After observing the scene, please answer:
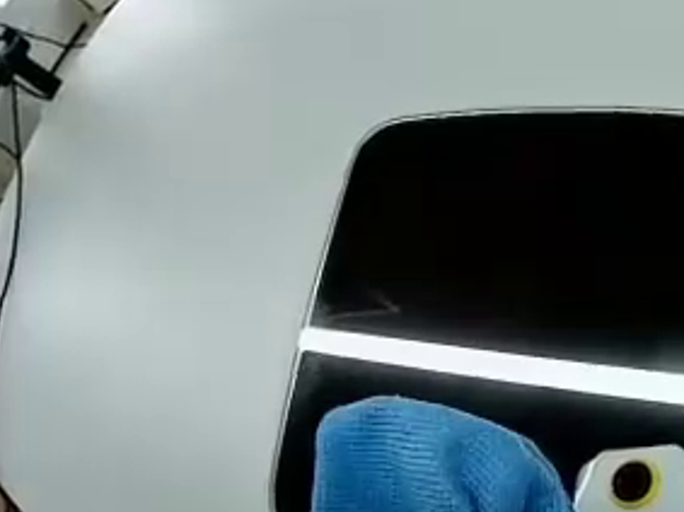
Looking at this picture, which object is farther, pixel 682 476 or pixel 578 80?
pixel 578 80

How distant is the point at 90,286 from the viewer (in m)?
0.270

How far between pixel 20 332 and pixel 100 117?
0.180 meters

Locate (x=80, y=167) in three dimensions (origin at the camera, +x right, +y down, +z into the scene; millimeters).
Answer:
(-205, -75, 357)

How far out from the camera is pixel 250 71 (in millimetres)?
272

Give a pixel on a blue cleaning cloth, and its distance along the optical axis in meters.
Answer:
(433,493), 0.098 meters

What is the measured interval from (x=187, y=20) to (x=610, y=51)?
1.079ft

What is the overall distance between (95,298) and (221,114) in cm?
12.0

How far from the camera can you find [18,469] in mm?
259

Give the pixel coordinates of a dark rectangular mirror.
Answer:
(663,276)

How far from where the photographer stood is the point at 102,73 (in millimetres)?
465

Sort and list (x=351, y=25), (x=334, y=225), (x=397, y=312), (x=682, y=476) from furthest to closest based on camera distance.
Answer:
1. (x=351, y=25)
2. (x=334, y=225)
3. (x=397, y=312)
4. (x=682, y=476)

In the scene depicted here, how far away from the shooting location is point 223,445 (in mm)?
174

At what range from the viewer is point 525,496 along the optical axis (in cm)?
9.6

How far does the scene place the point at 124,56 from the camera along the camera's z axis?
441 mm

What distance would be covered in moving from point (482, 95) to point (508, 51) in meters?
0.026

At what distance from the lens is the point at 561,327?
12.9 cm

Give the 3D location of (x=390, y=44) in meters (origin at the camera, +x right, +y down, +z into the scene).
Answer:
(0.018, -0.099, 0.222)

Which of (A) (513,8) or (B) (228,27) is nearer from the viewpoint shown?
(A) (513,8)
